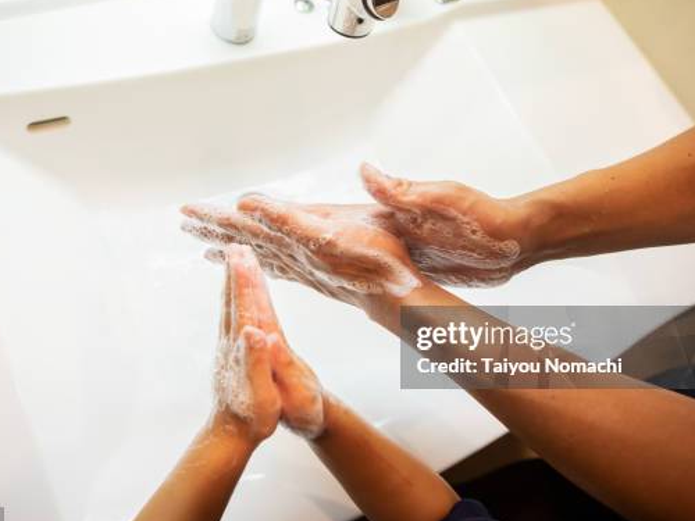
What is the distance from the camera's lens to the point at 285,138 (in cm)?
73

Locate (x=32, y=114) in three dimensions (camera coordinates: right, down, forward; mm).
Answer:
(-320, -148, 566)

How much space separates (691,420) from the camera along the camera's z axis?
48cm

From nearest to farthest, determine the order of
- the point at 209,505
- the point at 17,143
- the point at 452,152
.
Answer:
the point at 209,505 < the point at 17,143 < the point at 452,152

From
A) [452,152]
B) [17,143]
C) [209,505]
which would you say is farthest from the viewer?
[452,152]

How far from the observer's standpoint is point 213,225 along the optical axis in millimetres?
622

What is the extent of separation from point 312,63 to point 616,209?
37 cm

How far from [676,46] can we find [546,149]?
9.9 inches

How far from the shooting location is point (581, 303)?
24.5 inches

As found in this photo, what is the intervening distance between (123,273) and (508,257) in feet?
1.40

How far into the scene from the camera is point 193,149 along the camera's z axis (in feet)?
2.25

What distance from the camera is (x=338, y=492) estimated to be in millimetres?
508

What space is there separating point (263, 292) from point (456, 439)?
0.74 feet

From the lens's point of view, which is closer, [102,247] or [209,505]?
[209,505]

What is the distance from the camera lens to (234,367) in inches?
20.6

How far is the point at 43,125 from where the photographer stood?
23.0 inches

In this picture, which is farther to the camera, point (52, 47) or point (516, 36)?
point (516, 36)

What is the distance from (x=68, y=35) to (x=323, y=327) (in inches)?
16.6

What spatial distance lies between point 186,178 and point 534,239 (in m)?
0.41

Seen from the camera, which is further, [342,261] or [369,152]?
[369,152]

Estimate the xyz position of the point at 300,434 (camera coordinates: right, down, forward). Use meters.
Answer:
(-0.04, 0.16, 0.53)

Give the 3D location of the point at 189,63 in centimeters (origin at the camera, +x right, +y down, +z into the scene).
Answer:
(-17, -21, 61)

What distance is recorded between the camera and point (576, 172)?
27.1 inches
